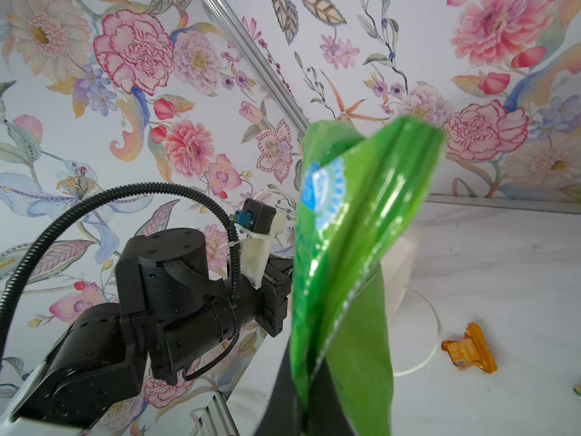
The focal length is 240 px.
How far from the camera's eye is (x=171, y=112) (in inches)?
23.49

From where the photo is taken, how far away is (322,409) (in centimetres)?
6.2

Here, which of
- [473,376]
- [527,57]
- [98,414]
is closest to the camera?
[98,414]

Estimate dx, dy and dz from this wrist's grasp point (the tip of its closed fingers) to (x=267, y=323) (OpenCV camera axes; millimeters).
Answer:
(-31, 67, 193)

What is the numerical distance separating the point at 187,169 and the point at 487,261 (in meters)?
0.699

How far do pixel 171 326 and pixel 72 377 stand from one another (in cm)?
7.4

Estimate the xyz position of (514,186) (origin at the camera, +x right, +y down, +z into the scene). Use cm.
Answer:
(47.6, -6.2, 49.1)

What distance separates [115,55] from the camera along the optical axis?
1.740 feet

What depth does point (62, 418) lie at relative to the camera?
196mm

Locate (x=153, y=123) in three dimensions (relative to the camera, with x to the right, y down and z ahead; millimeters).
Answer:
(-318, -207, 581)

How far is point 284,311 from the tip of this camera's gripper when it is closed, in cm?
19.7

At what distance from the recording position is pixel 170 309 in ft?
0.682

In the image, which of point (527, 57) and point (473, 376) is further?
point (473, 376)

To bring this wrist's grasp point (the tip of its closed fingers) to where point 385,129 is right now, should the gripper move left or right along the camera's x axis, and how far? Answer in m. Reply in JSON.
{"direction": "right", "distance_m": 0.021}

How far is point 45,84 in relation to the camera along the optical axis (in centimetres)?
48.0

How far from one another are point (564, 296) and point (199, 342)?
1.752ft

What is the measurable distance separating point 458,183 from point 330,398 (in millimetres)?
657

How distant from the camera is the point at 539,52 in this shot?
1.060 feet

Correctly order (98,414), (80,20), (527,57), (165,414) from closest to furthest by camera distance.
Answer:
(98,414) < (527,57) < (80,20) < (165,414)

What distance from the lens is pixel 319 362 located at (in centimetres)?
7.3

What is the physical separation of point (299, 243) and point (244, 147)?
2.180 feet

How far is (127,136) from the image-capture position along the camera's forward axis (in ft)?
1.832

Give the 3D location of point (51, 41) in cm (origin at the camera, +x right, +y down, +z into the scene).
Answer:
(-45.5, -31.4, 47.7)

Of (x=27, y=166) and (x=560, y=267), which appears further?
(x=27, y=166)

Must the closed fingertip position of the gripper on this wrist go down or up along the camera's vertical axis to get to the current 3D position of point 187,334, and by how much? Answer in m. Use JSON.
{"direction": "down", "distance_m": 0.048}

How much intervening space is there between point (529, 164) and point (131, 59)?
84.9 cm

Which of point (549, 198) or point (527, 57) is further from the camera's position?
point (549, 198)
